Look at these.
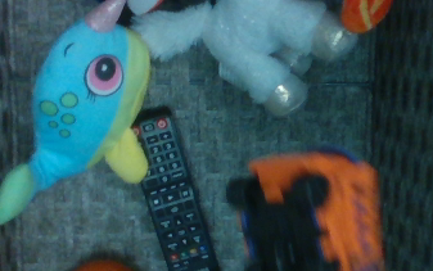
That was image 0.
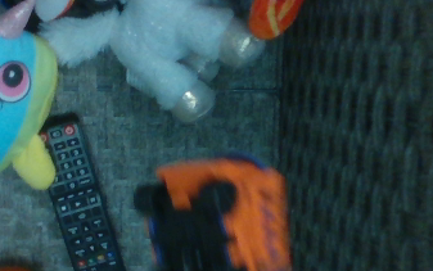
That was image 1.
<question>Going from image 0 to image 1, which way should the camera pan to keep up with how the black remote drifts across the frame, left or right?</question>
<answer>Left.</answer>
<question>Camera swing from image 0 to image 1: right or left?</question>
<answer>Right.</answer>
